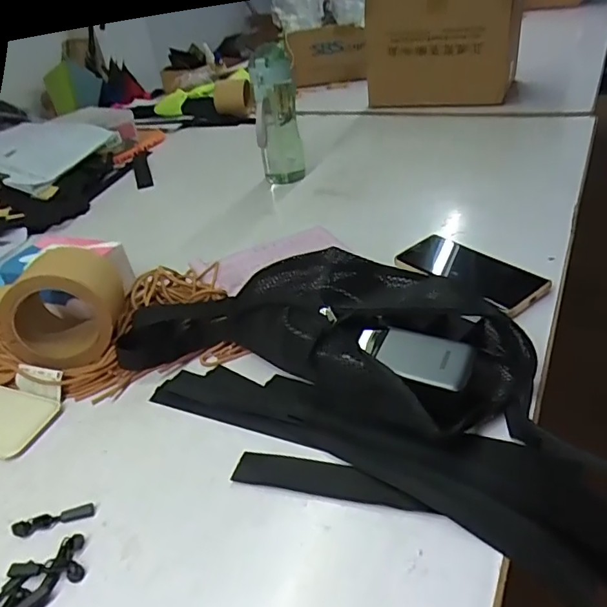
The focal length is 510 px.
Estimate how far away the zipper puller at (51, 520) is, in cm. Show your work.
Endpoints: (12, 532), (95, 507)
Real size ≈ 6.6 cm
Size in pixels = √((95 - 12)² + (532 - 507)²) = 87 px
Depth = focal length · real size / size in pixels = 510 · 6.6 / 87 = 38.7 cm
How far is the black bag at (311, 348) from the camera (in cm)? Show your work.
Endpoints: (133, 313), (531, 395)
Real size ≈ 39.6 cm
Size in pixels = √((531 - 133)² + (395 - 313)²) = 406 px
Depth = focal length · real size / size in pixels = 510 · 39.6 / 406 = 49.7 cm
